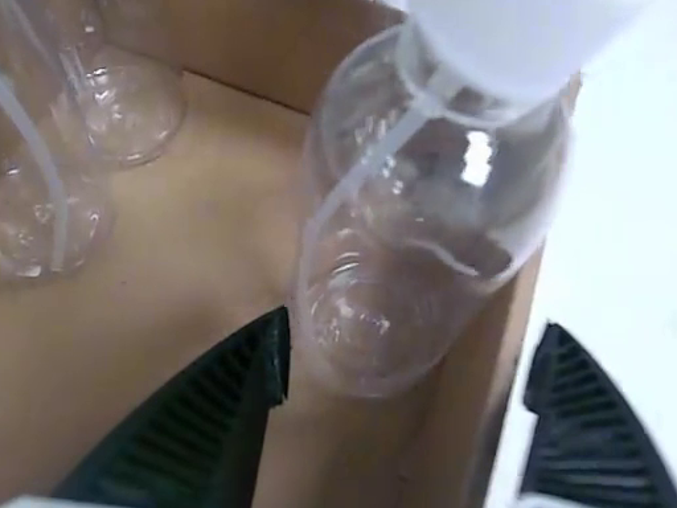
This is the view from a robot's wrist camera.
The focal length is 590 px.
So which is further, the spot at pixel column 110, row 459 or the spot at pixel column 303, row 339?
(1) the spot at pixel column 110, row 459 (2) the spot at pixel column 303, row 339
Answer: 2
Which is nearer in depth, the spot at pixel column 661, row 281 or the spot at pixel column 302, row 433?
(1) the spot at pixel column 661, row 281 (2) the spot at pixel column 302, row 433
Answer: 2
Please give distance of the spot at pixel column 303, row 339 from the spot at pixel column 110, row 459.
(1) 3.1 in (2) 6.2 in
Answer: 1
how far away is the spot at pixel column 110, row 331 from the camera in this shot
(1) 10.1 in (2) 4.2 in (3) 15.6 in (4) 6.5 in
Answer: 4
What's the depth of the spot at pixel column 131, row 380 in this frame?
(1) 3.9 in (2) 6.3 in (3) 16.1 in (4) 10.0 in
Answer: 2
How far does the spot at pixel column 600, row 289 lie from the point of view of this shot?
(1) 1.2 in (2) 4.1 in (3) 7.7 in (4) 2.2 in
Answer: 3
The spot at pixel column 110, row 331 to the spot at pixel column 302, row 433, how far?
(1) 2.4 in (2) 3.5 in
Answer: 1
